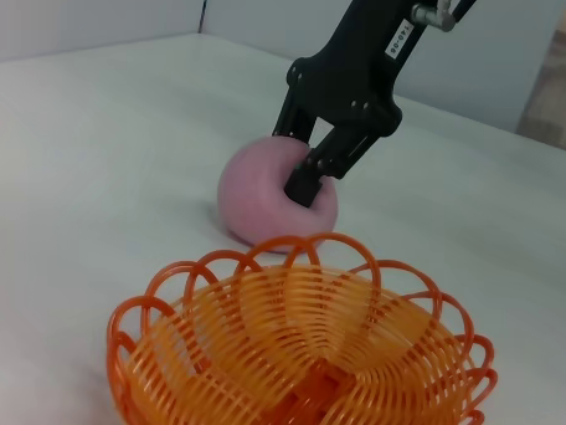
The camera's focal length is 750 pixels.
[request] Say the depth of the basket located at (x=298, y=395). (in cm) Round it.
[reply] 30
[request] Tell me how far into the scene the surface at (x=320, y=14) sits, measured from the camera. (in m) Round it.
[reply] 0.84
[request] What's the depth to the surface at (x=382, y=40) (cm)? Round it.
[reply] 38
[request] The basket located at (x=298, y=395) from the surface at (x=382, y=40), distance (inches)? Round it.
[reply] 7
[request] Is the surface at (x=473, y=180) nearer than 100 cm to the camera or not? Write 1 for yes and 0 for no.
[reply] 1
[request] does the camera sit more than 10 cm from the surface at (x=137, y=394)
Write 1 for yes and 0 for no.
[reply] 1
